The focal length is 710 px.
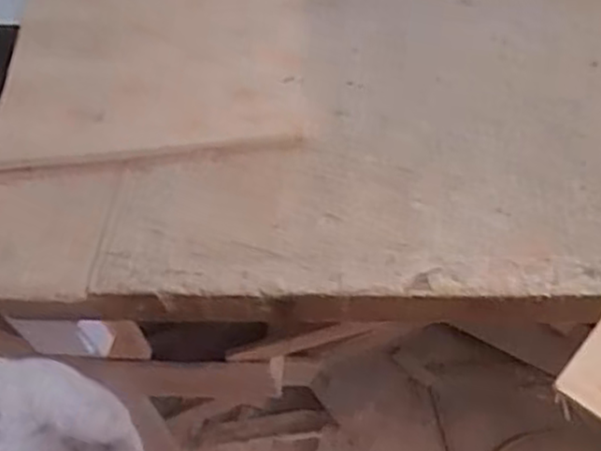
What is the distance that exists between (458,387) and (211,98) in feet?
2.782

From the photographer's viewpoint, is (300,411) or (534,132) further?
(300,411)

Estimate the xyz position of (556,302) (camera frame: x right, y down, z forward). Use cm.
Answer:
(22.6, 6.8, 61.3)

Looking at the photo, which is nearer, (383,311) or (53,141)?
(383,311)

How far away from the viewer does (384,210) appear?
2.287 ft

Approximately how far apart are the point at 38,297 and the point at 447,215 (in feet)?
1.266

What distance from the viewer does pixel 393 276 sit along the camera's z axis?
0.643m

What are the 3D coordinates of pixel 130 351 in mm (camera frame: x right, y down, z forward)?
(-212, 158, 936)

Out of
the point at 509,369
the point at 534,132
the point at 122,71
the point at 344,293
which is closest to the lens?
the point at 344,293

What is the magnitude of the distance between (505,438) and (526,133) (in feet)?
2.592

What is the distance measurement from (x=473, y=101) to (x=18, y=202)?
19.20 inches

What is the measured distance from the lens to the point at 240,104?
0.796 m

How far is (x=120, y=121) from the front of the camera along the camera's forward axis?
807 millimetres

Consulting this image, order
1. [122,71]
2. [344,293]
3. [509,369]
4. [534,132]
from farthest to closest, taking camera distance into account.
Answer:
[509,369] → [122,71] → [534,132] → [344,293]

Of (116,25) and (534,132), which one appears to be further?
(116,25)

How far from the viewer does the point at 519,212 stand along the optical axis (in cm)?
67.6

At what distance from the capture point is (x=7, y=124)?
2.703 ft

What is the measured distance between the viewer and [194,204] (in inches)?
28.26

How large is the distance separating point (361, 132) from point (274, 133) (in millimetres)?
93

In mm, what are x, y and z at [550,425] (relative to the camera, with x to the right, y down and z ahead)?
(469, 374, 1315)

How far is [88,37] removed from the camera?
0.893 metres

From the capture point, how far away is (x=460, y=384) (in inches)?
54.77

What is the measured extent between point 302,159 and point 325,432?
2.626ft
